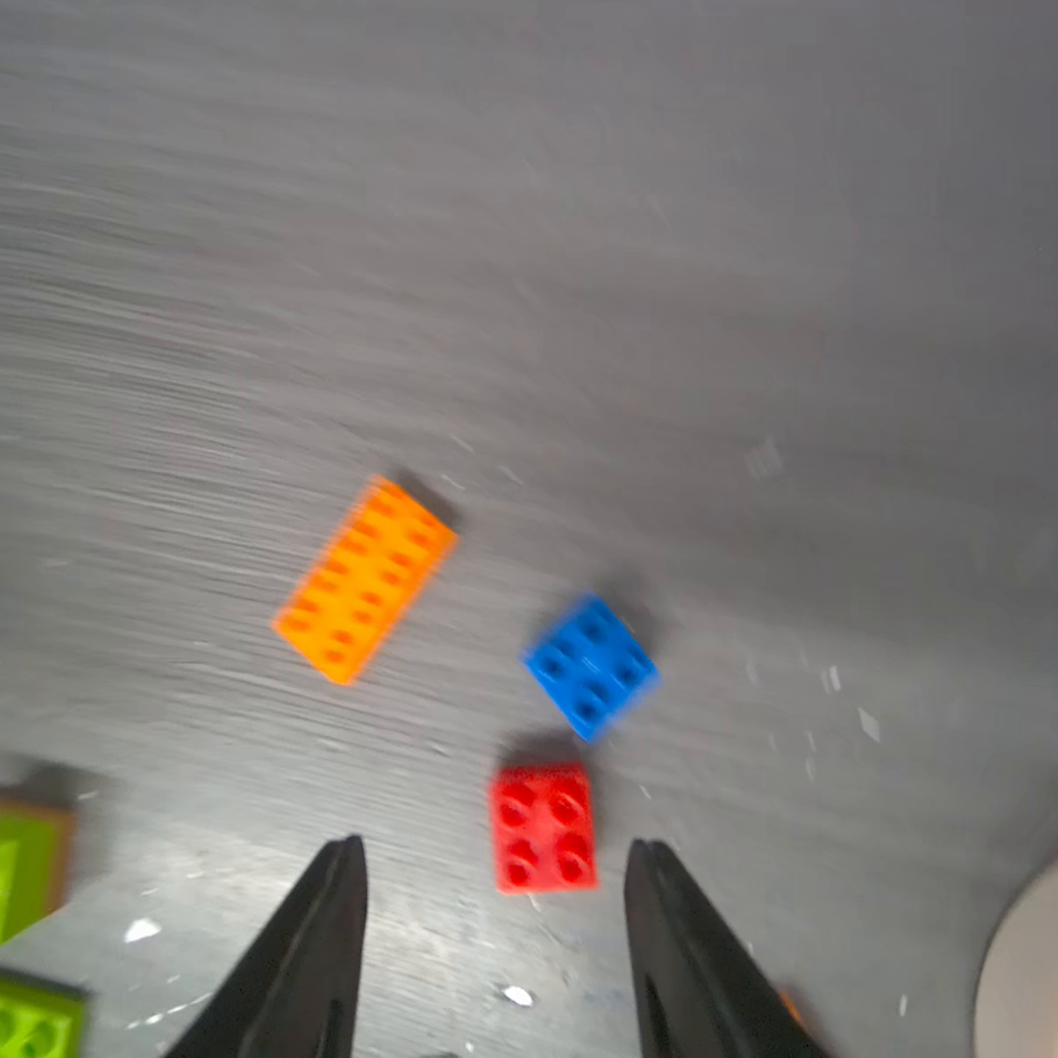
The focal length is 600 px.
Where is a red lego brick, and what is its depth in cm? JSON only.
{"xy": [540, 799], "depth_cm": 18.5}
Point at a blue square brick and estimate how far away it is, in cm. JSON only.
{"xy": [587, 662], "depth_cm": 18.6}
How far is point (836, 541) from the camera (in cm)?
19.9
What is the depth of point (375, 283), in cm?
22.9
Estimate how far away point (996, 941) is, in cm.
18.3
